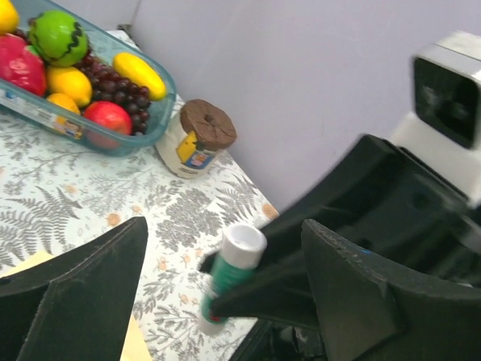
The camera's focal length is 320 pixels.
The camera is separated from the green glue stick seen at (x=244, y=243) by 153 mm.
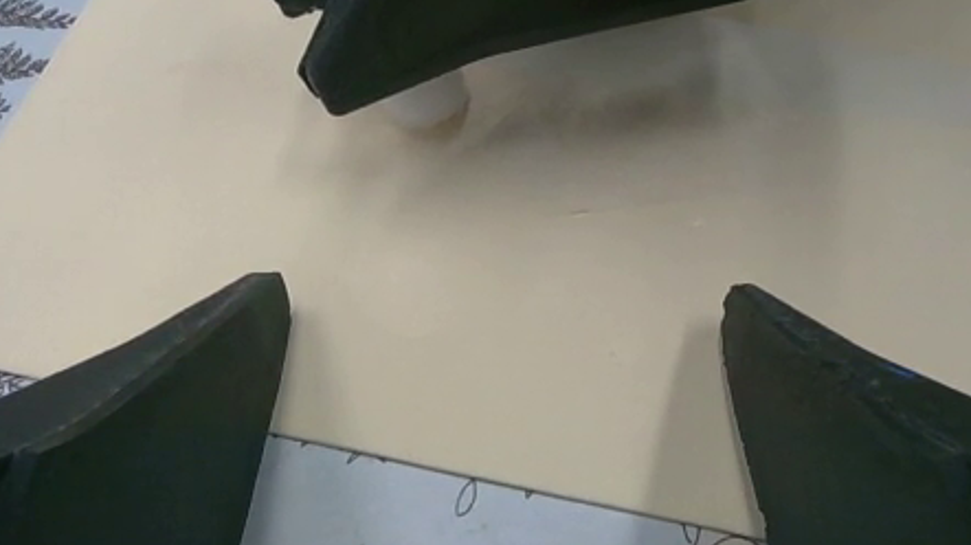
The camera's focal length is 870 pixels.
The camera is separated from the envelope seen at (x=862, y=141) by 181 mm.
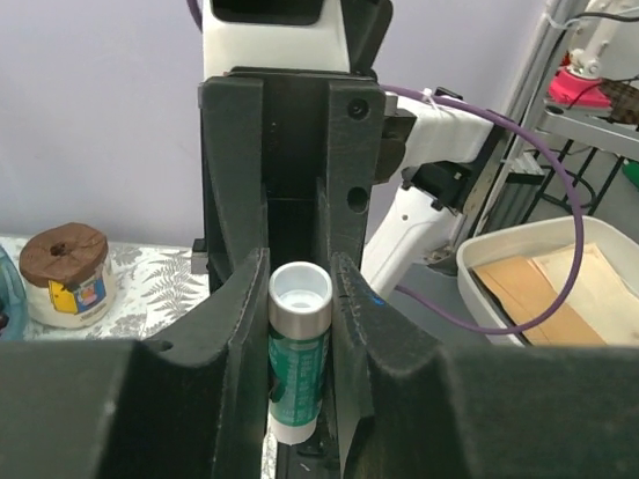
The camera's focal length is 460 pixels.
The camera is separated from the glue stick seen at (x=300, y=287) by 136 mm.
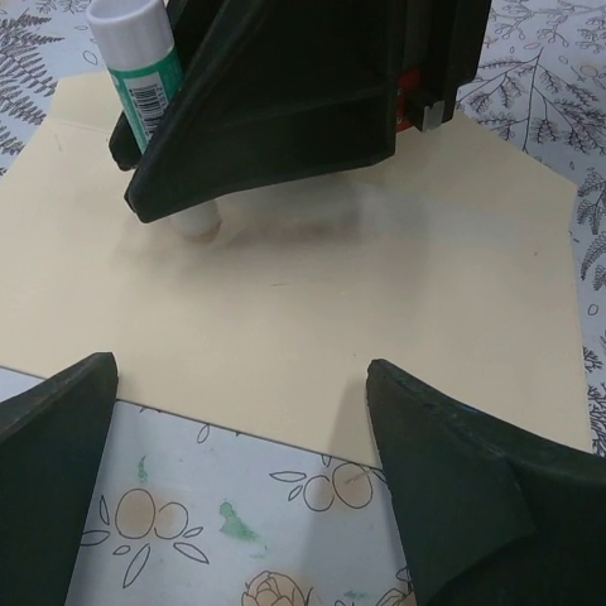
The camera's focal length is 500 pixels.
The camera is separated from the glue stick seen at (x=131, y=30) by 119 mm.
